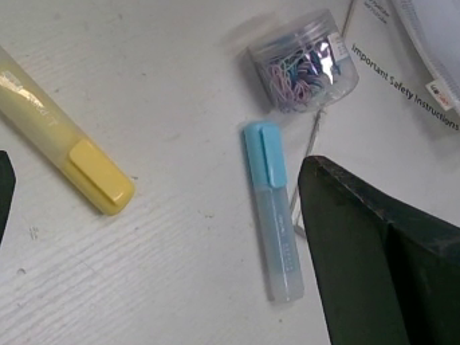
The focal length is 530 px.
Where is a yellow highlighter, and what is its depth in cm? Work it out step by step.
Location: (40, 125)
Edge pixels: (28, 141), (60, 109)
Span in pixels = √((60 − 28)² + (141 − 109)²) = 45 px
Physical span ≈ 2.4 cm
Distance from the camera = focal length × physical span / span in pixels = 530 × 2.4 / 45 = 28.3 cm
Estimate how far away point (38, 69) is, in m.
0.292
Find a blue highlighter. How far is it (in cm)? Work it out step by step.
Location: (271, 210)
Edge pixels: (258, 120), (289, 302)
Span in pixels = √((289 − 258)² + (302 − 120)²) = 185 px
Physical span ≈ 11.9 cm
Distance from the camera = focal length × physical span / span in pixels = 530 × 11.9 / 185 = 34.1 cm
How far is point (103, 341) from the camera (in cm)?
28.0
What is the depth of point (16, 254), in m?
0.266
